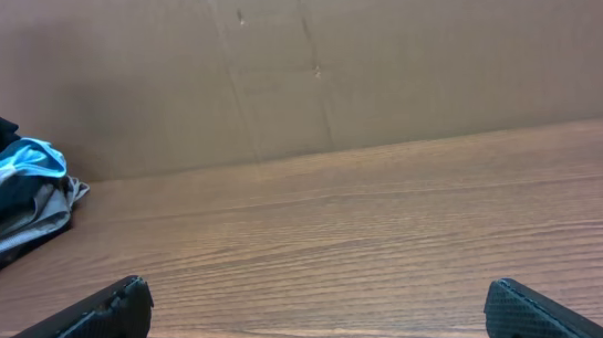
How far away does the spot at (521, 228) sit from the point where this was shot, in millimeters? 360 mm, roughly.
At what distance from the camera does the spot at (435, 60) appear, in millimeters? Approximately 555 mm.
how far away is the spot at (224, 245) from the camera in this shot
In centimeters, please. The camera is 46.0 cm from the spot at (224, 245).
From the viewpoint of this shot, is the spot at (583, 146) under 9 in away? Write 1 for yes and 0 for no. 0
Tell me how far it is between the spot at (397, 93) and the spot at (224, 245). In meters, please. It comes to 0.366 m.
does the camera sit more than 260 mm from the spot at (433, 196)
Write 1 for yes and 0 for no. 1
